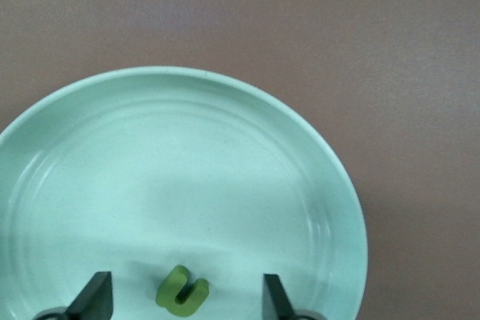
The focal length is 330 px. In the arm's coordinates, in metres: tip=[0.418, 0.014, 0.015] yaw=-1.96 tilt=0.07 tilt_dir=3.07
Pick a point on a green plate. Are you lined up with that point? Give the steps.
Green plate: at (39, 184)
Spot straight below the gripper: (190, 273)
Error right in the image ≈ -0.074 m
Error up in the image ≈ 0.052 m
Image right, in the arm's axes = (cos(yaw), sin(yaw)) = (cos(-1.96), sin(-1.96)) = (-0.379, -0.925)
Image up, in the arm's axes = (-sin(yaw), cos(yaw)) = (0.925, -0.379)
Move = error right × image right + error up × image up = -0.074 × (-0.379, -0.925) + 0.052 × (0.925, -0.379) = (0.076, 0.049) m
Target = tip + move = (0.418, 0.014) + (0.076, 0.049) = (0.494, 0.063) m
Distance to move = √(0.076² + 0.049²) = 0.090 m
Lined up (within 0.02 m)? 0.090 ≥ 0.02, so no
